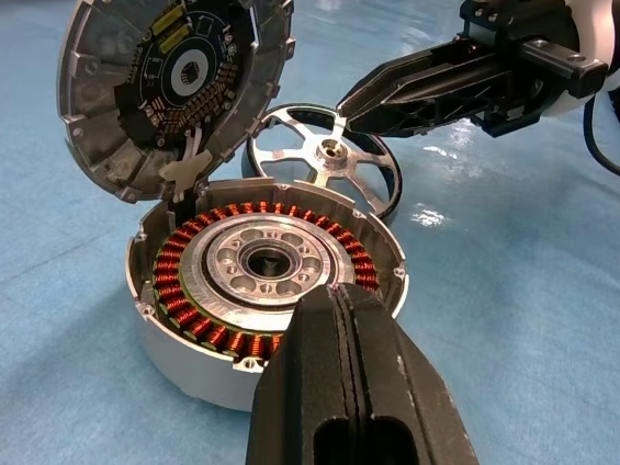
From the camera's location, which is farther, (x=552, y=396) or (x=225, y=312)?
(x=552, y=396)

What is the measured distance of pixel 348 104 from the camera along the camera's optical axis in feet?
0.667

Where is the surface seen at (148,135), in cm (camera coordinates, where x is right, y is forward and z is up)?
(-5.3, 14.2, 3.2)

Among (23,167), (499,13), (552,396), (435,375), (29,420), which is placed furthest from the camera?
(23,167)

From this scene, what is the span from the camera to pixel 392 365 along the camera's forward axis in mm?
71

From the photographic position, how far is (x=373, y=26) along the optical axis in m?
0.583

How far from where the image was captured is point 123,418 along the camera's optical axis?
0.422 ft

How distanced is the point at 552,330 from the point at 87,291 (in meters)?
0.194

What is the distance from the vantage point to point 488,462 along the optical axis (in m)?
0.138

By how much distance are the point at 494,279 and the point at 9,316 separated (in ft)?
0.675

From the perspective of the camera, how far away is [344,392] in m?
0.064

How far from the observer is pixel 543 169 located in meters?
0.315

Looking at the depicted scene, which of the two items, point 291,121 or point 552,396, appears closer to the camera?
point 552,396

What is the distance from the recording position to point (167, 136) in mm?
151

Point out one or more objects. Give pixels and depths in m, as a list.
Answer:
- motor housing (261, 292): 0.139 m

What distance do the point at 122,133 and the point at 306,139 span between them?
0.107 metres

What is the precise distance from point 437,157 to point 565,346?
157mm

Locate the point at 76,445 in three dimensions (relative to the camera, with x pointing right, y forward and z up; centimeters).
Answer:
(-6.8, 12.0, -6.2)
